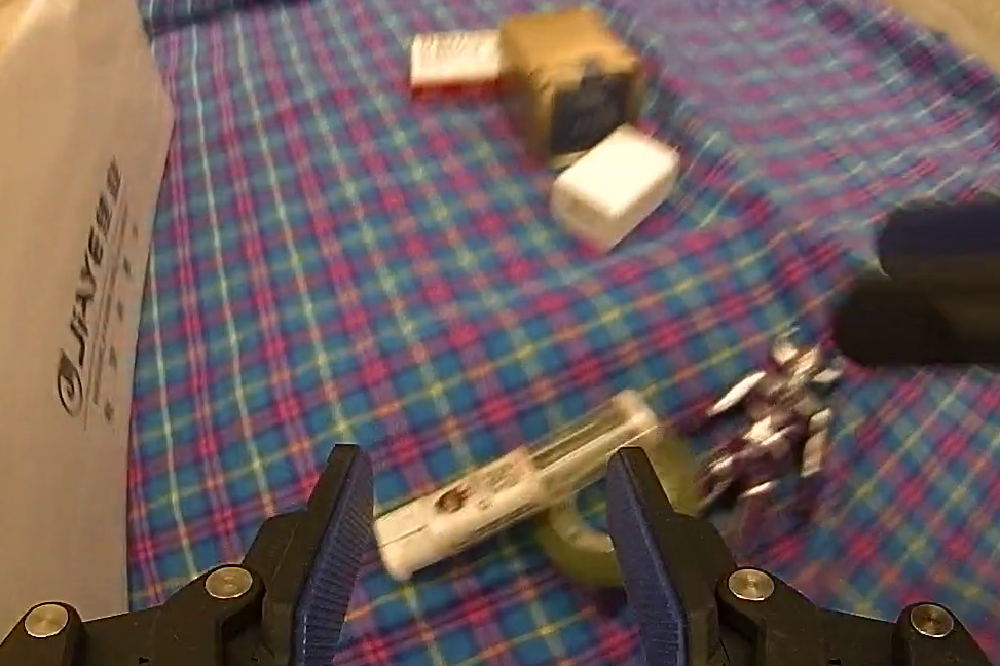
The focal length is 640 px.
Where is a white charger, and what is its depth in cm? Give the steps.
Location: (616, 188)
Edges: (588, 153), (645, 219)
Size in pixels = √((645 - 588)² + (219 - 153)²) = 87 px
Physical size ≈ 3.3 cm
Distance = focal length × physical size / size in pixels = 640 × 3.3 / 87 = 24.3 cm
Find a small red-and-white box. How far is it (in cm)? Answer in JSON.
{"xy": [454, 63], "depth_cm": 28.9}
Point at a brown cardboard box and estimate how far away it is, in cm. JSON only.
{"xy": [568, 79], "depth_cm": 23.1}
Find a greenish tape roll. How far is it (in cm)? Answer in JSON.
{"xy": [580, 537], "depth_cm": 15.6}
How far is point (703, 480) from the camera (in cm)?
16.9
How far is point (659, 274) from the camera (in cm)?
21.2
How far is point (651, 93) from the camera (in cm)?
28.6
